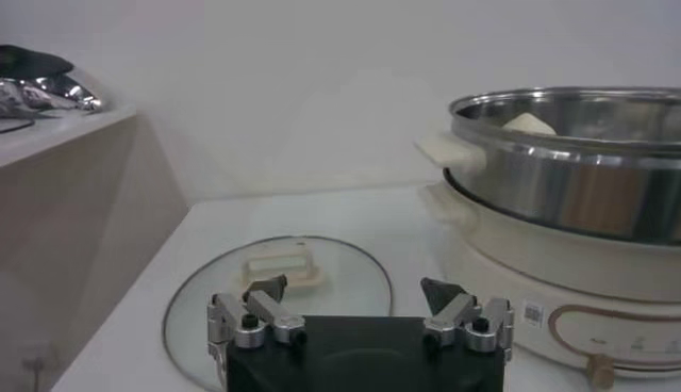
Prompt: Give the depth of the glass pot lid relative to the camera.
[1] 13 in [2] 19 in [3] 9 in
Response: [2] 19 in

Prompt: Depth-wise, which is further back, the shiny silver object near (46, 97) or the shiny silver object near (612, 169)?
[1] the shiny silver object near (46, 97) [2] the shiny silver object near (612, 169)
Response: [1] the shiny silver object near (46, 97)

